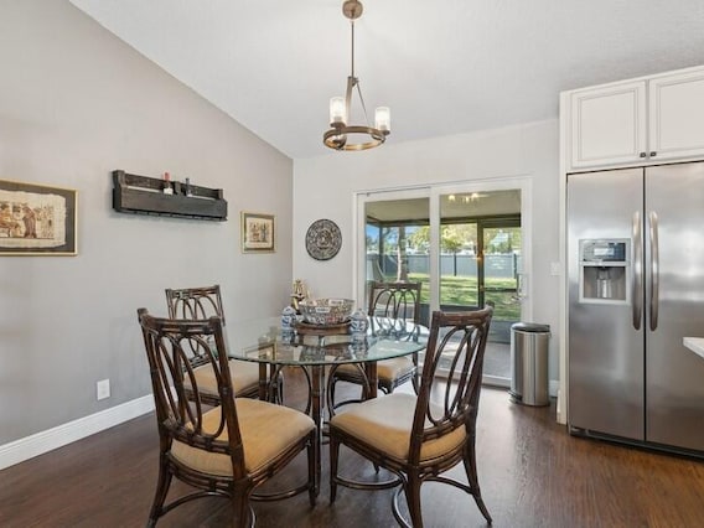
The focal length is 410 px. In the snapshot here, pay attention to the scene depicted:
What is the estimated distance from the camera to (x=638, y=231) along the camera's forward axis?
2730 mm

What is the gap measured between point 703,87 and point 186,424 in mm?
3510

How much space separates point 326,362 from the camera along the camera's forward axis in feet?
6.17

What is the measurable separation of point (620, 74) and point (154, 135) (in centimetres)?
356

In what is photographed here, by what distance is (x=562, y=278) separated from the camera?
3.24 m

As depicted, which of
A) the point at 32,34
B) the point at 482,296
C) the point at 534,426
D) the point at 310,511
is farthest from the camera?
the point at 482,296

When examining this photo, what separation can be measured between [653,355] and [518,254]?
4.74 feet

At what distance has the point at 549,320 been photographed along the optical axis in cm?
374

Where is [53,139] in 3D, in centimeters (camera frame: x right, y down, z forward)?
(-201, -84, 268)

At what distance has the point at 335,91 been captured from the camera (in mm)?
3569

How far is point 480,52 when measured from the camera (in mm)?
2938

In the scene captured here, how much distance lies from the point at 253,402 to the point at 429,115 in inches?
117

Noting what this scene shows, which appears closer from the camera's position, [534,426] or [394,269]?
[534,426]

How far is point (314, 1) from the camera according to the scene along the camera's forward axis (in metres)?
2.61

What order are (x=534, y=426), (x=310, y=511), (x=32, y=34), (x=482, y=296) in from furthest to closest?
(x=482, y=296) > (x=534, y=426) > (x=32, y=34) > (x=310, y=511)

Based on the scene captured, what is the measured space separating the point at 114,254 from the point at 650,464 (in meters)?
3.90

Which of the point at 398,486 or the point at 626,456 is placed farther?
the point at 626,456

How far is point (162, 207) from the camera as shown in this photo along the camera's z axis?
3.29 m

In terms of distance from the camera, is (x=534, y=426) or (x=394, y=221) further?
(x=394, y=221)

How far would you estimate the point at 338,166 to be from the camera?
4.81 m

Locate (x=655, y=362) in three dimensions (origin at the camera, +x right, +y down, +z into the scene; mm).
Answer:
(1950, 636, 2716)

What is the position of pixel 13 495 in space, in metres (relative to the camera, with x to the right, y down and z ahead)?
(-1.83, 1.25, 2.15)

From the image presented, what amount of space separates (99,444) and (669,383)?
3780mm
